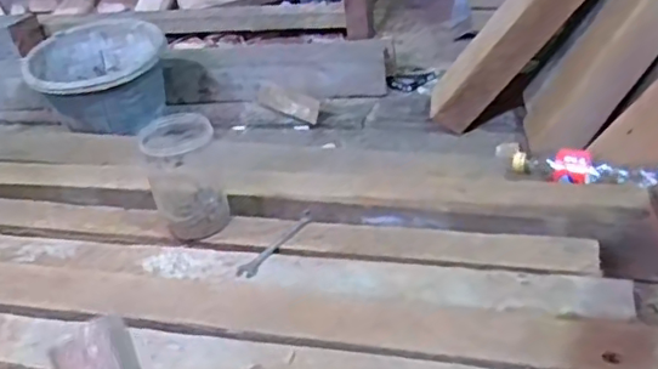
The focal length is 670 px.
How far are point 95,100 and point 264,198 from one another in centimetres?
56.7

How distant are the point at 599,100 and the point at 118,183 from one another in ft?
2.748

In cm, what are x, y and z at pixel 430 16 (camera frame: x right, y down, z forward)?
(29.5, -48.9, 196.2)

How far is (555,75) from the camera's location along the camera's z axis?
1.221 metres

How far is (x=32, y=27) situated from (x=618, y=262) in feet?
5.925

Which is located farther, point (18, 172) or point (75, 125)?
point (75, 125)

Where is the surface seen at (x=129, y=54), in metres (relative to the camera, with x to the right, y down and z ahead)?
(-0.463, -0.302, 1.563)

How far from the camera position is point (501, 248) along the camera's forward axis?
2.832 feet

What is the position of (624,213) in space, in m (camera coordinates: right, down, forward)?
(0.401, 0.039, 0.914)

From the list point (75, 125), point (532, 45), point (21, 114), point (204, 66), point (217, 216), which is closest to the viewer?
point (217, 216)

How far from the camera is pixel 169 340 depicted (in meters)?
0.792

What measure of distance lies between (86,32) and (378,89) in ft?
2.238

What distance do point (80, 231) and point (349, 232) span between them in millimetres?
416

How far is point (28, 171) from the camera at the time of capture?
1.266 meters

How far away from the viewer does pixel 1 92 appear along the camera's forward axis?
1774 millimetres

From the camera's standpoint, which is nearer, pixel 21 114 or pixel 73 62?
pixel 73 62

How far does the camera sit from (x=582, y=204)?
933 mm

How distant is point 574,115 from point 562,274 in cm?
42.1

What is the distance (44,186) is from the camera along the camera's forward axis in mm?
1234

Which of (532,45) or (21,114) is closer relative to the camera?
(532,45)

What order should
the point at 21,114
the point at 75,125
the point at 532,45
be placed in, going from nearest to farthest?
the point at 532,45, the point at 75,125, the point at 21,114

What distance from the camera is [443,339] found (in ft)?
2.463

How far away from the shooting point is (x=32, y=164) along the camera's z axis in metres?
1.285
